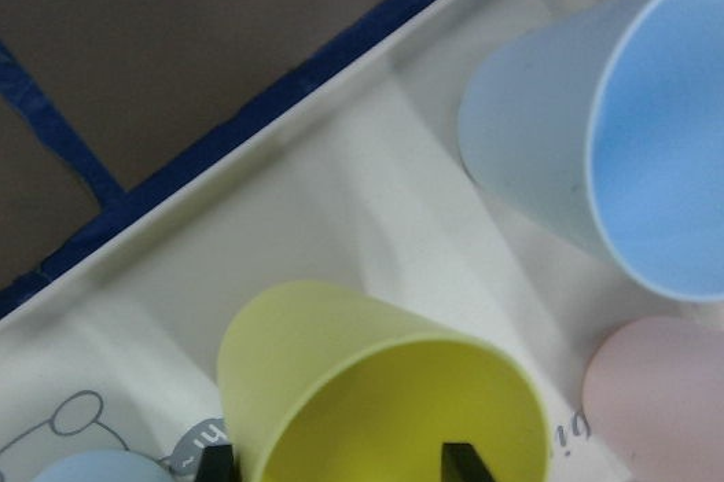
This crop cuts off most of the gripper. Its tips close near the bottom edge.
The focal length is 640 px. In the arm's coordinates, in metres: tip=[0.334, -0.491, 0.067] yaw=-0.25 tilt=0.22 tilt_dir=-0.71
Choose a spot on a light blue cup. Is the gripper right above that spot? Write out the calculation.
Light blue cup: at (591, 117)
Going straight down, the gripper lands at: (304, 410)
Gap right in the picture ≈ 0.049 m
Gap up in the picture ≈ 0.088 m
Picture right, in the arm's axes = (cos(yaw), sin(yaw)) = (cos(-0.25), sin(-0.25)) = (0.969, -0.247)
Picture up, in the arm's axes = (-sin(yaw), cos(yaw)) = (0.247, 0.969)
Move = gap right × picture right + gap up × picture up = 0.049 × (0.969, -0.247) + 0.088 × (0.247, 0.969) = (0.069, 0.073) m
Goal = tip + move = (0.334, -0.491) + (0.069, 0.073) = (0.403, -0.418) m
Distance to move = √(0.069² + 0.073²) = 0.100 m
Lined up (within 0.02 m)? 0.100 ≥ 0.02, so no
